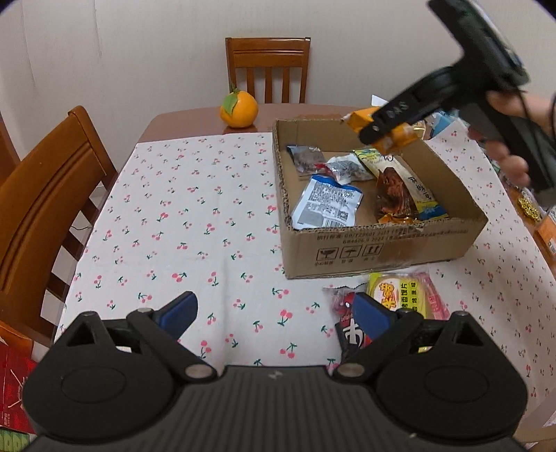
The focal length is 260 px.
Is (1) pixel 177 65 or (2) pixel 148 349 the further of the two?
(1) pixel 177 65

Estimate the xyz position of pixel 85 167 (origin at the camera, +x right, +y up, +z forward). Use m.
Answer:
(-0.351, 0.122, 0.372)

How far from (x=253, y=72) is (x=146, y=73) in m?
0.53

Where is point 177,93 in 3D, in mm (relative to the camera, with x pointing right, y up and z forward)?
(-492, 703, 1095)

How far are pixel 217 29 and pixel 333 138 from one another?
37.98 inches

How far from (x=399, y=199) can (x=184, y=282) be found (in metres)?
0.28

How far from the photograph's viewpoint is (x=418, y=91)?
144 millimetres

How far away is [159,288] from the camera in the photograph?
0.26 meters

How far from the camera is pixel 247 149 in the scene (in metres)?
0.44

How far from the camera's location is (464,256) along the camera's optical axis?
296mm

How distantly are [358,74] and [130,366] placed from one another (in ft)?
4.70

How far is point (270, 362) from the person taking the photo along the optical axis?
0.702 ft

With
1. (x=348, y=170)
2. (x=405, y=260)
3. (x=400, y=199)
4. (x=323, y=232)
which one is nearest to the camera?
(x=323, y=232)

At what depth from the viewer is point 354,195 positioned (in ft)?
1.08

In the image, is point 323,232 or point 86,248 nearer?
point 323,232

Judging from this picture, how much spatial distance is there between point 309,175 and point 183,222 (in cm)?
18.8

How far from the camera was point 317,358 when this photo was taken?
8.52 inches

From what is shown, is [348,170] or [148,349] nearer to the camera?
[148,349]

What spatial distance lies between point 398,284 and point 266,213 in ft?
0.62

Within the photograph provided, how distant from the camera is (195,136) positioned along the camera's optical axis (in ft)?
1.58

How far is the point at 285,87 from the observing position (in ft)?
3.57

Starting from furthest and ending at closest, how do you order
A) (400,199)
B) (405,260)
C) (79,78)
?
(79,78) → (400,199) → (405,260)

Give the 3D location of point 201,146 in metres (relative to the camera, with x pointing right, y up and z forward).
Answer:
(-0.138, 0.163, 0.451)
